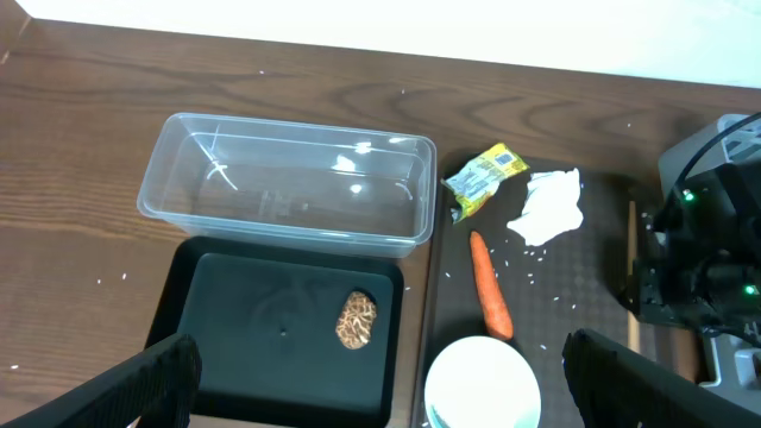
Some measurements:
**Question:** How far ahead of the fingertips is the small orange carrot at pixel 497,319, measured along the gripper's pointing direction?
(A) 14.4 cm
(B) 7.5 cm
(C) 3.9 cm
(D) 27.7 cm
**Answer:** D

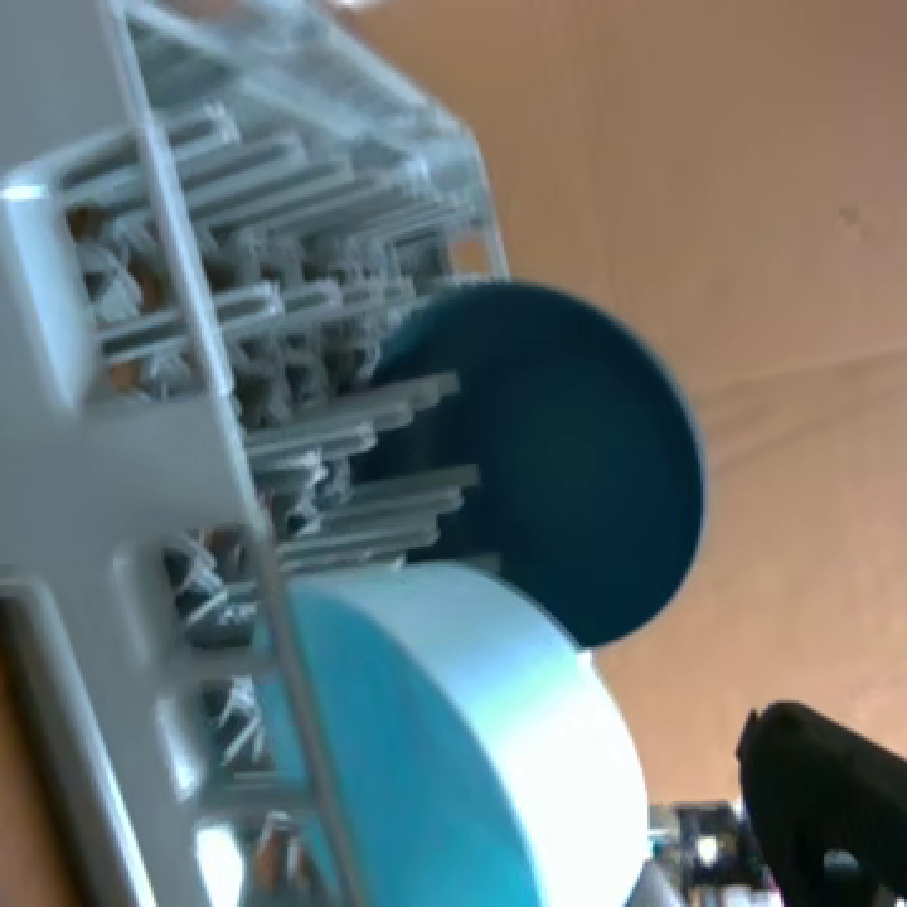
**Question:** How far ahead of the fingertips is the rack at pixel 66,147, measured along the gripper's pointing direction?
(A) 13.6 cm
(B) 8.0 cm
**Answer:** A

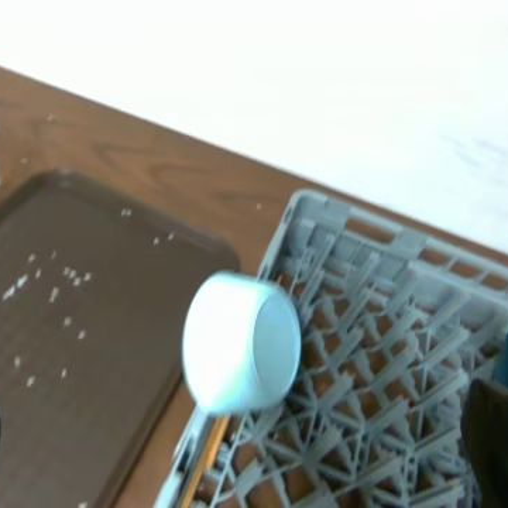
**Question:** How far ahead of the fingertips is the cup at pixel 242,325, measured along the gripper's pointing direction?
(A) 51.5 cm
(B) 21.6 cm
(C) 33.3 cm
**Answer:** B

